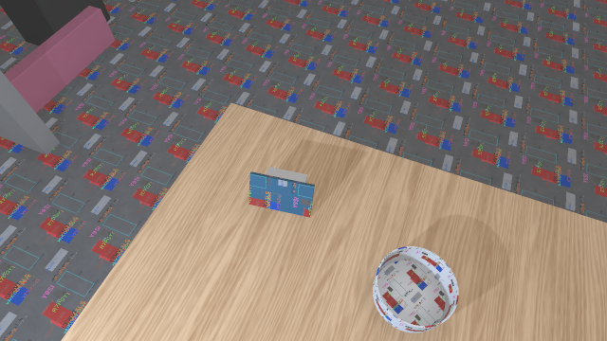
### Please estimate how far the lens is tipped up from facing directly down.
around 34 deg

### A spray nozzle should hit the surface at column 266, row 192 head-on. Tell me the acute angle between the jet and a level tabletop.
around 25 deg

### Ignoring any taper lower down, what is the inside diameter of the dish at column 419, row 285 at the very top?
around 0.130 m

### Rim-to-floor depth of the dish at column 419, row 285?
around 0.053 m

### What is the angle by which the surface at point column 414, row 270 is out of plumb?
around 90 deg

